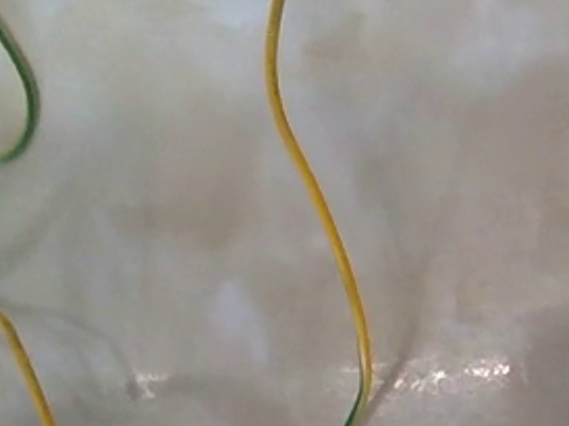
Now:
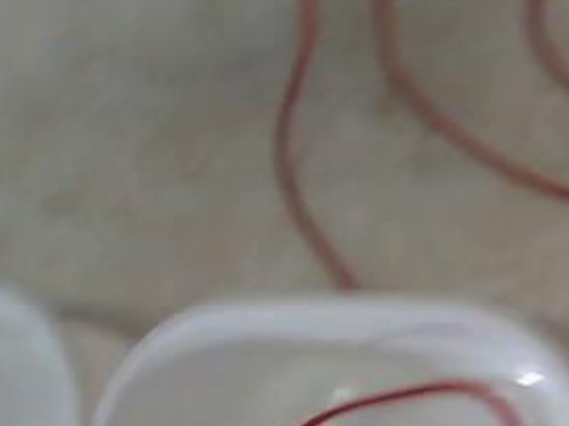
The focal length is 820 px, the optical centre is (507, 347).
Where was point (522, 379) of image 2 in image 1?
out of view
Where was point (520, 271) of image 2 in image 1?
out of view
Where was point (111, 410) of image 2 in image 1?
out of view
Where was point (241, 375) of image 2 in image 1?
out of view
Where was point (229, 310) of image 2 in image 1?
out of view
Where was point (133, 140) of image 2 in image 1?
out of view
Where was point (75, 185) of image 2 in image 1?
out of view
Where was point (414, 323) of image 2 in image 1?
out of view
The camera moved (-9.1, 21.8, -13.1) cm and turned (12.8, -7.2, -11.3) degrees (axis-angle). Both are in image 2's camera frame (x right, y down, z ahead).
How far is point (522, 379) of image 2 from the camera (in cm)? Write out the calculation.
In image 1: out of view, so can't triangulate
Estimated depth ≈ 27.2 cm
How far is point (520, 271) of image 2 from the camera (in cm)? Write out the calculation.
In image 1: out of view, so can't triangulate
Estimated depth ≈ 28.6 cm
